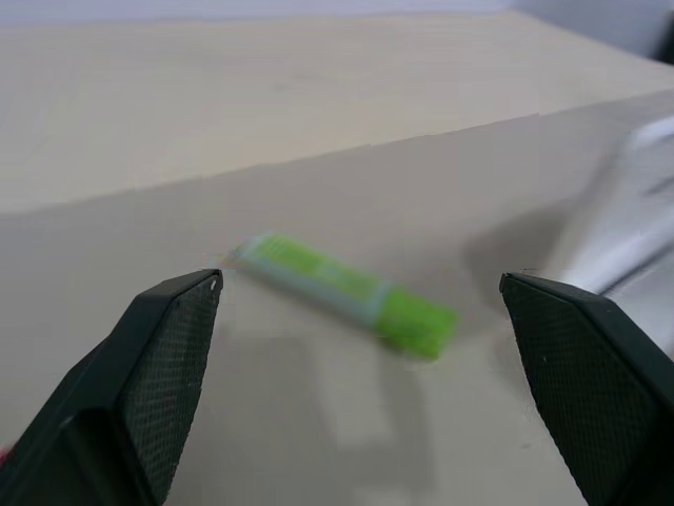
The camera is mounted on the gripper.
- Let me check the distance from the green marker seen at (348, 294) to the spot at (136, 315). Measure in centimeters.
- Approx. 14.7 centimeters.
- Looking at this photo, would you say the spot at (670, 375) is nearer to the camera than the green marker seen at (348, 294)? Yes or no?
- Yes.
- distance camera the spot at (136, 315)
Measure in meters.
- Approx. 0.071 meters.
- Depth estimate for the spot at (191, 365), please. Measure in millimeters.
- Approx. 83 millimeters.
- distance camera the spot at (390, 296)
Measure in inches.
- Approx. 8.3 inches.
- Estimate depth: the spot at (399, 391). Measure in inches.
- Approx. 7.2 inches.
